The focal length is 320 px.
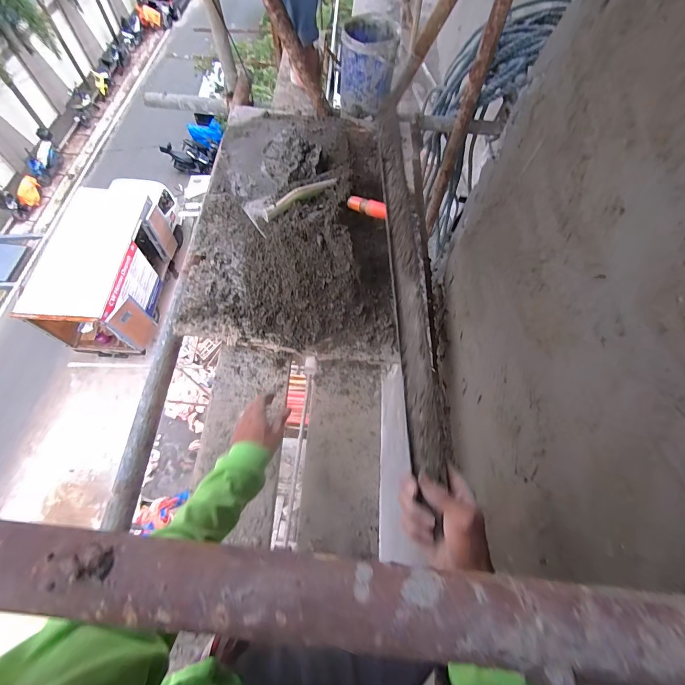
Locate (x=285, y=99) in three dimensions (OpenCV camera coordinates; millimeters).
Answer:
(-189, -810, 1076)

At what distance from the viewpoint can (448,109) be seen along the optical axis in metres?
1.244

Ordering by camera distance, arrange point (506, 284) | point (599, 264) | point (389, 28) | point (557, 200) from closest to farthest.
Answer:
point (599, 264)
point (557, 200)
point (506, 284)
point (389, 28)

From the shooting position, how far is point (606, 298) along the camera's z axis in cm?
36.3

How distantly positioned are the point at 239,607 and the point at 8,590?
13.4 centimetres

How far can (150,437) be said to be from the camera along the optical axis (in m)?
0.654

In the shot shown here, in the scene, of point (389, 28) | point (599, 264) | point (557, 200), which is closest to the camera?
point (599, 264)

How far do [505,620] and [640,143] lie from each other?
0.447m

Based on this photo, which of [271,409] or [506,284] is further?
[271,409]

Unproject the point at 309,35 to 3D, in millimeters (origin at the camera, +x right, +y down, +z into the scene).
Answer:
(-100, -936, 985)

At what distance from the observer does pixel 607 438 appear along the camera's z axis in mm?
348

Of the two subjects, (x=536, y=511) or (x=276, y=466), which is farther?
(x=276, y=466)

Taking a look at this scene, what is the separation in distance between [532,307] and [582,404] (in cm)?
16.7

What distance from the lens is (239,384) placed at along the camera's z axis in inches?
26.22

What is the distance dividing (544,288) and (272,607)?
0.499m

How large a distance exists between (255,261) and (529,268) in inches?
22.36

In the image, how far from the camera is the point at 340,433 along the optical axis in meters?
0.657

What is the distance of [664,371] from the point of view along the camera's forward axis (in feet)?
0.971

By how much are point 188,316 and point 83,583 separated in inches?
22.95

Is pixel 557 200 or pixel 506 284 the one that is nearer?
pixel 557 200

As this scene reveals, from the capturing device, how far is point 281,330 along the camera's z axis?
70.8cm

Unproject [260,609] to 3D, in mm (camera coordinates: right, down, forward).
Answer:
(-48, 157, 190)

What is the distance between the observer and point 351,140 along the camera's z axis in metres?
1.013
